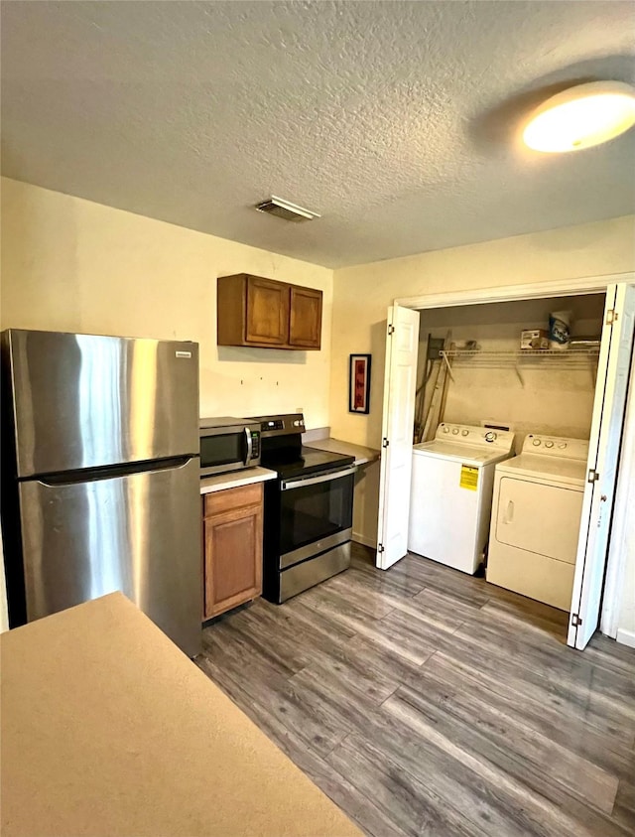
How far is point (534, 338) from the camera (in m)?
3.350
